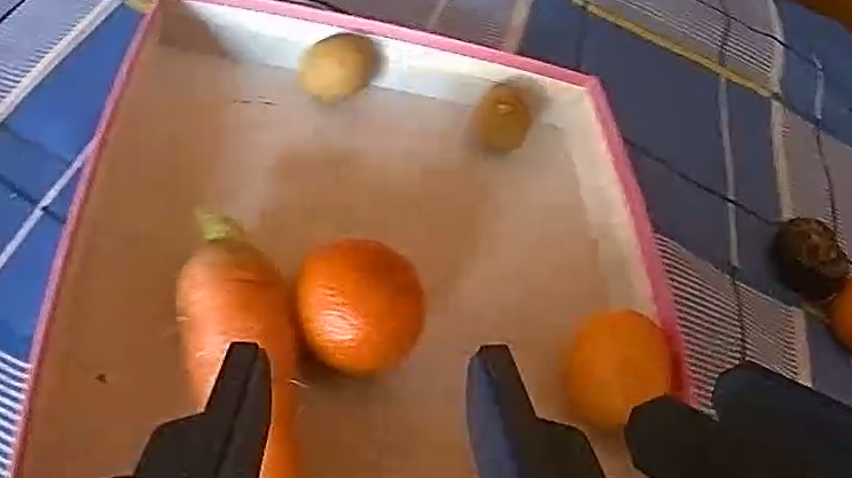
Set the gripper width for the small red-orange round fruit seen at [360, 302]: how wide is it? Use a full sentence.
The small red-orange round fruit seen at [360, 302] is approximately 3.6 centimeters in width.
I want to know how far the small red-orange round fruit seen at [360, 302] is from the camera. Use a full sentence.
The small red-orange round fruit seen at [360, 302] is at a depth of 18.6 centimeters.
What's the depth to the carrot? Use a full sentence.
Relative to the camera, the carrot sits at a depth of 18.1 centimeters.
